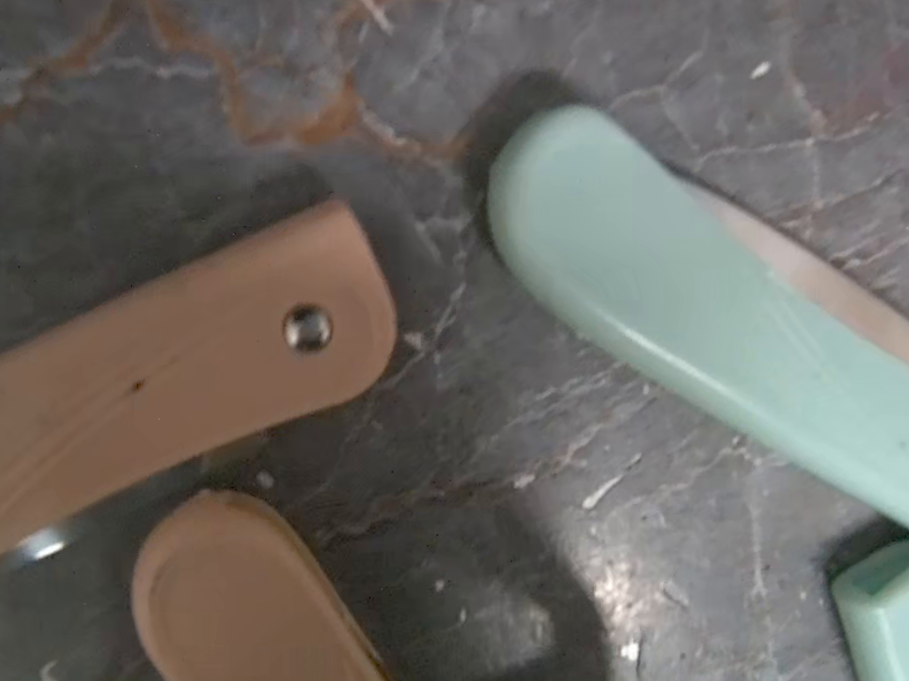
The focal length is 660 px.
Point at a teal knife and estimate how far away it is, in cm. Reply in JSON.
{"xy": [656, 268], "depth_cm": 8.4}
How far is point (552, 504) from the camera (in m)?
0.10
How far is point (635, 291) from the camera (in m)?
0.08
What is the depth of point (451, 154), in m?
0.09
